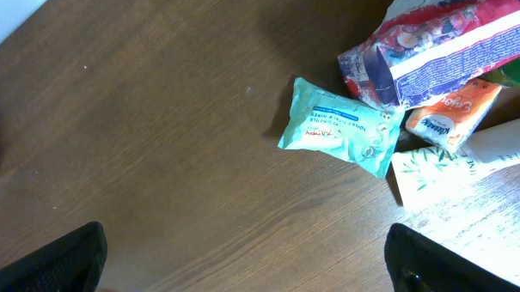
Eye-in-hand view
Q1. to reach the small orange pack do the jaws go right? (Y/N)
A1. Y

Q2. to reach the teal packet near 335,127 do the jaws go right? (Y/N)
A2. Y

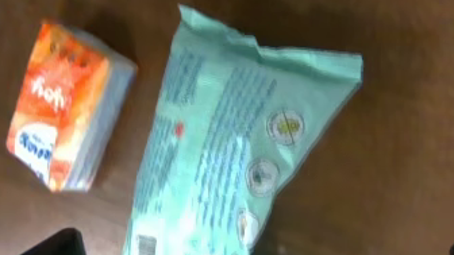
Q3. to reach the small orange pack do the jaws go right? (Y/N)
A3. N

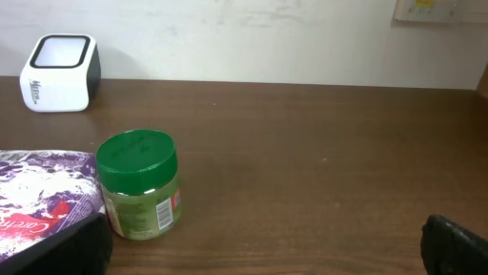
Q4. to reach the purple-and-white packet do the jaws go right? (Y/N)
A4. N

